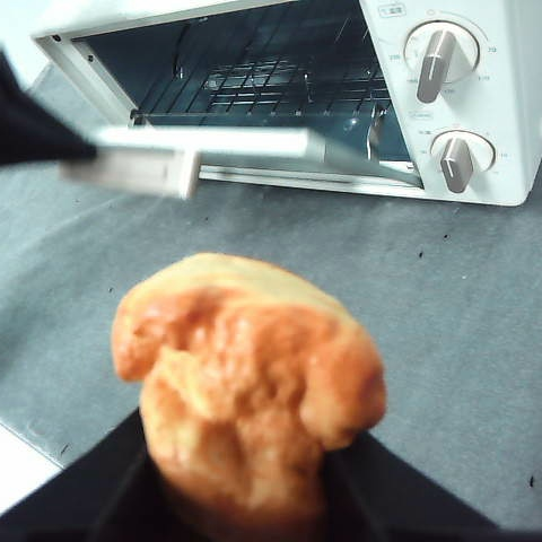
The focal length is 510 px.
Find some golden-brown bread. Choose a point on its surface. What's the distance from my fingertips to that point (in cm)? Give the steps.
Where the fingertips would meet: pixel (239, 391), depth ≈ 12.3 cm
Golden-brown bread: pixel (248, 373), depth ≈ 7.8 cm
Ahead = object depth − fingertip depth = 7.8 − 12.3 = -4.5 cm
Right of the fingertips ≈ 0.1 cm
Down from the fingertips ≈ -1.4 cm
Distance = √(ahead² + right² + down²) = √((-4.5)² + 0.1² + (-1.4)²) = 4.7 cm
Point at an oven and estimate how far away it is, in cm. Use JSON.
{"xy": [531, 102], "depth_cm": 28.5}
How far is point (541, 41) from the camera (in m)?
0.278
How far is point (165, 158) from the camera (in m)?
0.344
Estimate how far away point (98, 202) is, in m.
0.612
